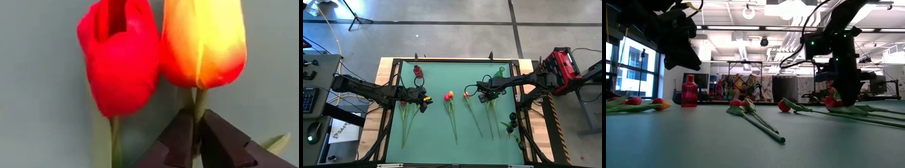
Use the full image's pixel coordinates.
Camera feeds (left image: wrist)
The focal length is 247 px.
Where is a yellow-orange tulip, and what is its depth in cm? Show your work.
Position in the image: (203, 20)
Edge pixels: (163, 19), (243, 19)
Apparent span = 243 − 163 = 80 px
Real span ≈ 2.6 cm
Distance from the camera = focal length × real span ÷ apparent span = 247 × 2.6 ÷ 80 = 8.0 cm
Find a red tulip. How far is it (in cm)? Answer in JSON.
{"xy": [119, 39], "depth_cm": 7.8}
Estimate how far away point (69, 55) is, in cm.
10.7
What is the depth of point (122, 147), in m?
0.117
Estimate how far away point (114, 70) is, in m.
0.078
